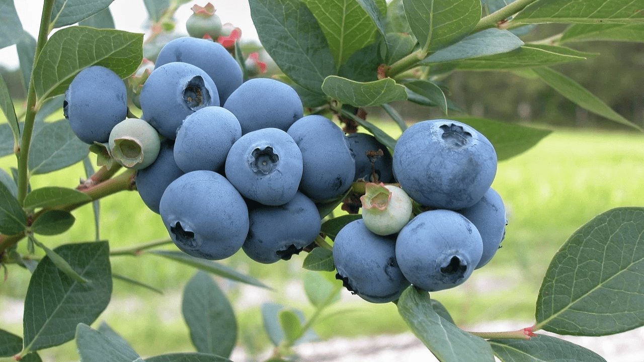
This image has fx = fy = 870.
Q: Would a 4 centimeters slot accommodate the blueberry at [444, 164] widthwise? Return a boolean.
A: True
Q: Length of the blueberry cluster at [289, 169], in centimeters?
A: Approximately 7.8 centimeters
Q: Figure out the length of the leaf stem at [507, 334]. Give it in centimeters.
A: Approximately 1.2 centimeters
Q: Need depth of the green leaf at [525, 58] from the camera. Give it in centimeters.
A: Approximately 16.5 centimeters
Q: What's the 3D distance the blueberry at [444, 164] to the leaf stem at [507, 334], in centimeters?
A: Approximately 3.9 centimeters
